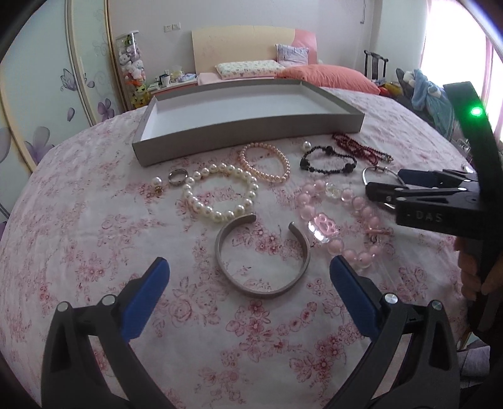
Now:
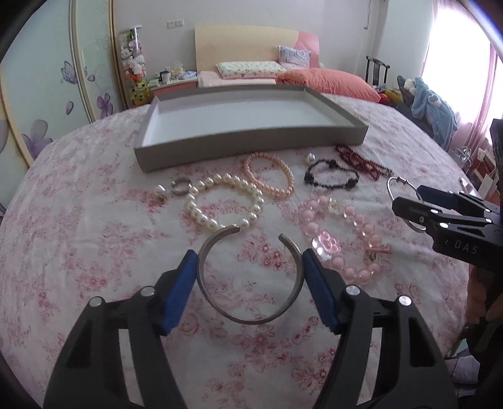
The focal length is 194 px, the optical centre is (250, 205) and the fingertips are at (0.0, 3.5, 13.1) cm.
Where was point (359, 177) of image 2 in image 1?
[356, 162]
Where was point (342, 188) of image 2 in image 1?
[339, 173]
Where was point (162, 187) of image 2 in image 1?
[159, 179]
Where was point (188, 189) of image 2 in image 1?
[185, 180]
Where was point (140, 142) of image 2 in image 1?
[139, 138]
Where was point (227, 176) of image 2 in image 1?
[223, 166]
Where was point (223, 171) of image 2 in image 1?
[219, 161]
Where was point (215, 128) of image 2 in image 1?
[212, 120]
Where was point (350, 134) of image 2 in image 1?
[346, 121]
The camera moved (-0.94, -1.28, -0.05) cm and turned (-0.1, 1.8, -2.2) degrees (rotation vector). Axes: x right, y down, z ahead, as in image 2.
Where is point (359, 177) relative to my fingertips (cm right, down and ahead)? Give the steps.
Match in image 1: (356, 162)
Lens distortion: too large to triangulate
Depth ≈ 20.1 cm
Right of the camera ≈ 12.8 cm
Down from the camera ≈ -3.3 cm
From the fingertips = (right, down, depth) - fingertips = (12.8, -3.3, 20.1) - (0.0, 3.5, 13.1) = (12.8, -6.8, 7.0) cm
Between the fingers? no
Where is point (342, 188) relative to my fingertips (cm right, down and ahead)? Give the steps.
Match in image 1: (339, 173)
Lens distortion: small
Corrected for the turn = (339, 173) rotated by (0.1, -1.8, 2.2) degrees = (333, 176)
Parallax in y = 176 - 188 = -12 px
Pixels from centre = 176 - 205 = -29 px
Depth = (focal length * move down - pixels from centre * move ahead) / parallax = (194 * (-1.28) - (-29) * (-0.05)) / (-12) = (-248.32 - 1.45) / (-12) = -249.77 / (-12) = 20.8 cm
Right of the camera ≈ 10.7 cm
Down from the camera ≈ -1.9 cm
From the fingertips = (right, down, depth) - fingertips = (10.7, -1.9, 20.8) - (0.0, 3.5, 13.1) = (10.7, -5.4, 7.7) cm
Between the fingers? no
